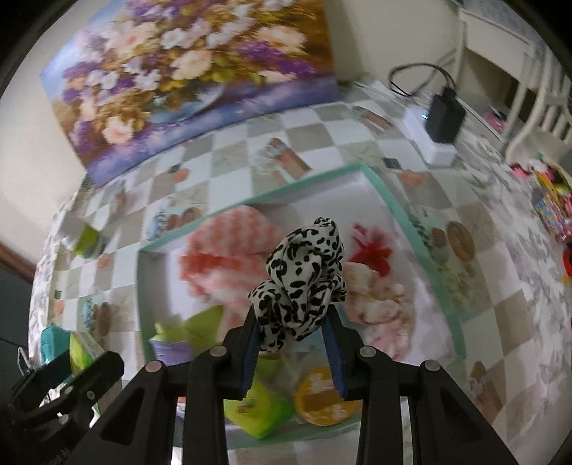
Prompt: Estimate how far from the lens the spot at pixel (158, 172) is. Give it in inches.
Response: 13.0 inches

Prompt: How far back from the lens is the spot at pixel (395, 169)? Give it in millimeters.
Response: 251 millimeters

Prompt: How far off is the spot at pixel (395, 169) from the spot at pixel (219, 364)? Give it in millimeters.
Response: 287 millimeters

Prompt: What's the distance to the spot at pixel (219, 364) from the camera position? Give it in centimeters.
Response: 7.1 centimeters

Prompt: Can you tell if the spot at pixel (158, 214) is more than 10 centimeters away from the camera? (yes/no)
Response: yes

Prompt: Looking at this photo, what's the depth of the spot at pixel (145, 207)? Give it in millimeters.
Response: 299 millimeters

